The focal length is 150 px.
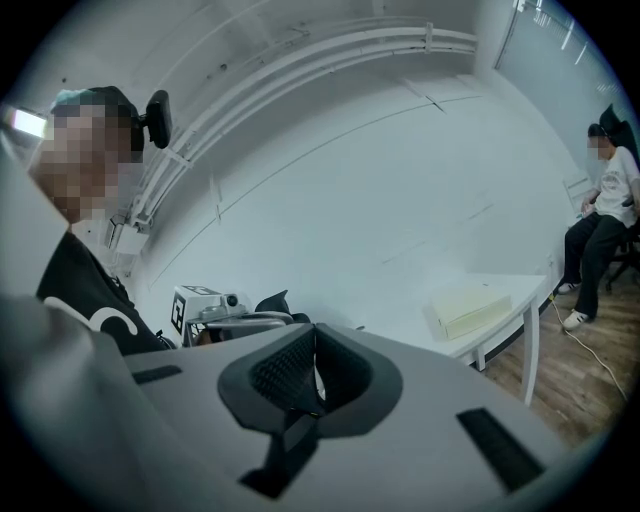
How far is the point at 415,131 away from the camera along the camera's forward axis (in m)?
0.919

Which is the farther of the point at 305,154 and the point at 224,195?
the point at 224,195

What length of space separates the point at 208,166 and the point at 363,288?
230.8 cm

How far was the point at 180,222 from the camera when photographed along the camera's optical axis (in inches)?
65.90

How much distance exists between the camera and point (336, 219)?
105.8 cm

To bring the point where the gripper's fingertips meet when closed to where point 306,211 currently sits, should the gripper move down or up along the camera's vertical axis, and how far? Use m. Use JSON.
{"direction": "up", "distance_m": 0.375}

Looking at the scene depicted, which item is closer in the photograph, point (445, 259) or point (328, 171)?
point (445, 259)

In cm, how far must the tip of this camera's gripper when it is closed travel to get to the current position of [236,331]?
10.6

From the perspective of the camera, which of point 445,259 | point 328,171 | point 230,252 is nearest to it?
point 445,259

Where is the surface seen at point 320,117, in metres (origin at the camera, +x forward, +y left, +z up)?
(1.186, -0.016, 1.334)

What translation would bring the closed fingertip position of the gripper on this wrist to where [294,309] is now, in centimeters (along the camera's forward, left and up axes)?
(98.8, 17.7, -37.1)

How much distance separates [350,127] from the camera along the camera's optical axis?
1.085 m

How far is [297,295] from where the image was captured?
3.598ft

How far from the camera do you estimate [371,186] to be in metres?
1.002

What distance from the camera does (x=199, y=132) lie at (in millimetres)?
1044

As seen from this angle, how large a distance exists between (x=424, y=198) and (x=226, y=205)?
1783 millimetres

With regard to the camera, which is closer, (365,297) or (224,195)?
(365,297)

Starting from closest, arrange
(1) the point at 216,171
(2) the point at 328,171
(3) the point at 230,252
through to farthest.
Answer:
(2) the point at 328,171 < (3) the point at 230,252 < (1) the point at 216,171

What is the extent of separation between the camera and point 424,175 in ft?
2.923

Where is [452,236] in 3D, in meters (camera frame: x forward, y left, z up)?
(0.812, -0.891, 0.114)

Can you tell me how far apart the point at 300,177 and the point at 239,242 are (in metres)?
0.799

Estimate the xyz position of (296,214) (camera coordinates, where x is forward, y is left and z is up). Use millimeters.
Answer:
(1155, 175, 306)

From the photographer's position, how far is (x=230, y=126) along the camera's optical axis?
107.4 cm

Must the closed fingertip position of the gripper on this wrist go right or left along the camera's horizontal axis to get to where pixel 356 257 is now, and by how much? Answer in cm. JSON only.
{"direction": "right", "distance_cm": 25.9}

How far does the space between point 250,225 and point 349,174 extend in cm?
94.2

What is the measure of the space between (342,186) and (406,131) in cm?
75.7

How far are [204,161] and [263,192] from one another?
1.319m
